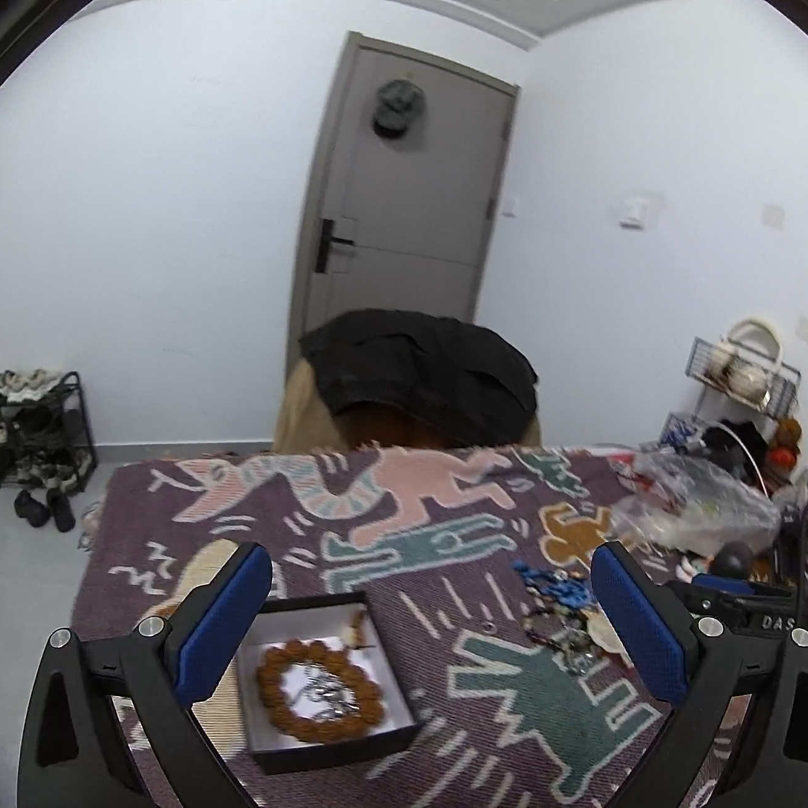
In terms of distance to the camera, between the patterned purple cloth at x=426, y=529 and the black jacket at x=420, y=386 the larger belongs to the black jacket.
